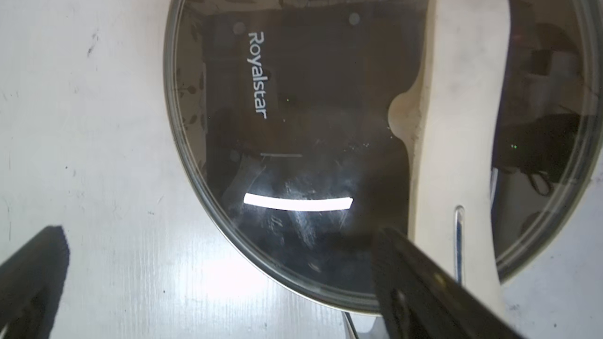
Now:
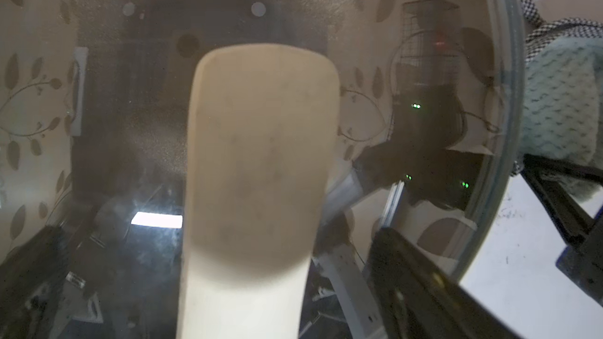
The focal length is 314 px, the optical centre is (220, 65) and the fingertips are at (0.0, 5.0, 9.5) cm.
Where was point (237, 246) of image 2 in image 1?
[460, 95]
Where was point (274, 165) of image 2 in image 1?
[481, 44]
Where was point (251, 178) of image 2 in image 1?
[469, 51]
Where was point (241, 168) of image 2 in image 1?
[463, 46]
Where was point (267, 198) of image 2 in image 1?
[478, 63]
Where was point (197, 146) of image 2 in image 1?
[437, 38]
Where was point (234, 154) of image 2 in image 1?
[458, 38]
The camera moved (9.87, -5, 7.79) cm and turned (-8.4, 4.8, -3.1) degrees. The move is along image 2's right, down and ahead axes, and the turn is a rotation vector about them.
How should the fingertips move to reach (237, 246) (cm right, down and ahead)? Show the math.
Same point in image 1: (460, 95)
Lens distortion: small
Without the rotation = (460, 95) rotated by (8.4, -4.8, 3.1) degrees = (419, 60)
Disparity in y = 60 - 246 = -186 px
Pixels from centre = 60 - 65 = -5 px
Depth = (focal length * move down - pixels from centre * move ahead) / disparity = (314 * (-5) - (-5) * 7.79) / (-186) = (-1570 - (-38.95)) / (-186) = -1531.05 / (-186) = 8.2 cm
Right of the camera ≈ 0.5 cm
Down from the camera ≈ 4.5 cm
From the fingertips = (right, down, depth) - fingertips = (0.5, 4.5, 8.2) - (0.0, 5.0, 9.5) = (0.5, -0.5, -1.3) cm
Between the fingers? maybe
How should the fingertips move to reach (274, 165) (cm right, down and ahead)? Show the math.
Same point in image 1: (481, 44)
Lens distortion: small
Without the rotation = (481, 44) rotated by (8.4, -4.8, 3.1) degrees = (445, 13)
Disparity in x = 445 - 274 = 171 px
Pixels from centre = 445 - 220 = 225 px
Depth = (focal length * move right - pixels from centre * move ahead) / disparity = (314 * 9.87 - 225 * 7.79) / 171 = (3099.18 - 1752.75) / 171 = 1346.43 / 171 = 7.9 cm
Right of the camera = (x - centre x) * depth / focal length = (274 - 220) * 7.9 / 314 = 1.4 cm
Down from the camera = (y - centre y) * depth / focal length = (165 - 65) * 7.9 / 314 = 2.5 cm
From the fingertips = (right, down, depth) - fingertips = (1.4, 2.5, 7.9) - (0.0, 5.0, 9.5) = (1.4, -2.5, -1.6) cm
Between the fingers? no
